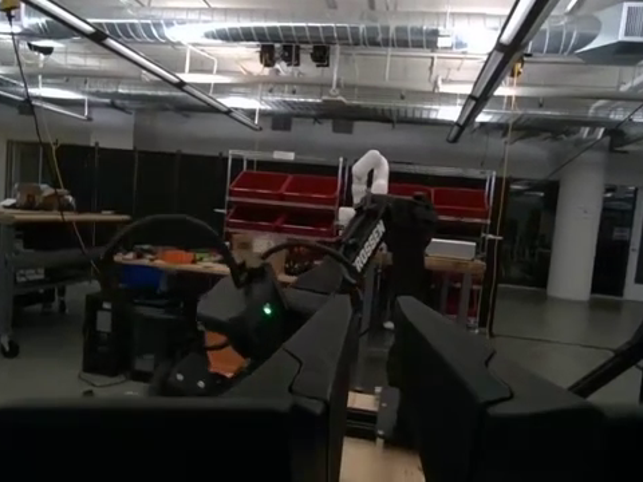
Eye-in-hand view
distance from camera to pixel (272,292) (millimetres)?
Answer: 377 mm.
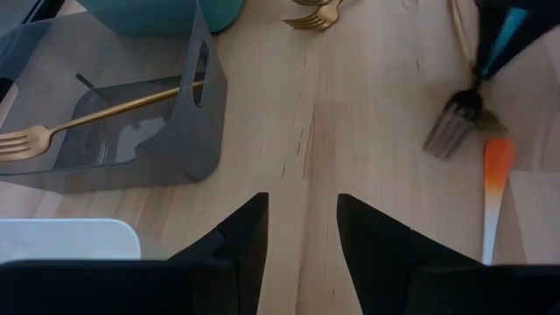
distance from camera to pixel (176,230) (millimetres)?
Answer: 220 mm.
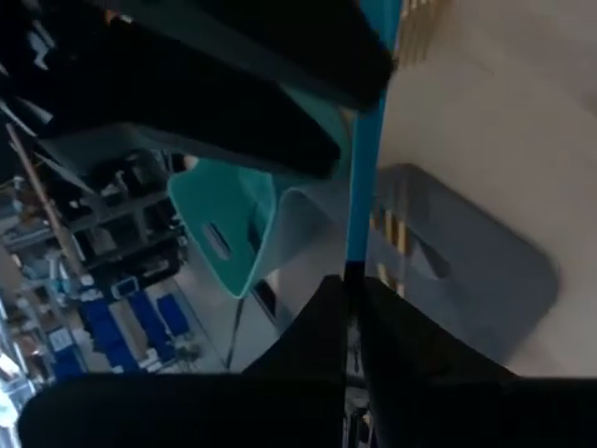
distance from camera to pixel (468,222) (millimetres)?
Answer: 216 mm.
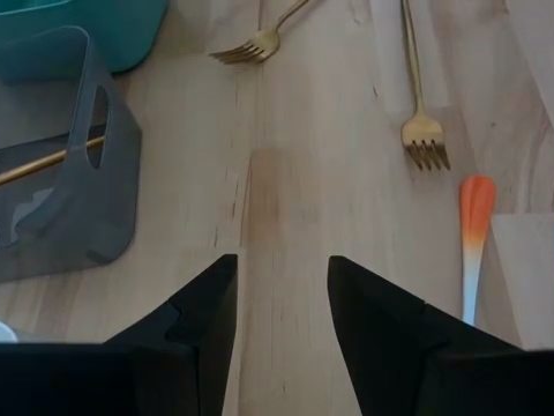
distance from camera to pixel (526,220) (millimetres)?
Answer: 208 mm.
